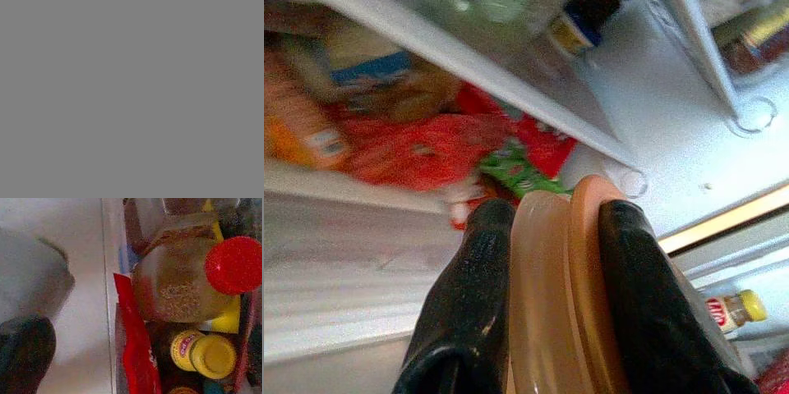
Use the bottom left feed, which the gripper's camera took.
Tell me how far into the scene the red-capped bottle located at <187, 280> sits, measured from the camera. That's 24.7 cm.
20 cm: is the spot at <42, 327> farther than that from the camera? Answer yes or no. no
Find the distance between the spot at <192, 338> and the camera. I'd say 24.9 cm.
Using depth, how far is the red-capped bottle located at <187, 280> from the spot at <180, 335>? Straight line: 5.2 cm.
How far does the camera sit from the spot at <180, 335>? The camera is 27.0 cm from the spot at <180, 335>.
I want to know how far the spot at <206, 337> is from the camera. Estimated at 23.9 cm.
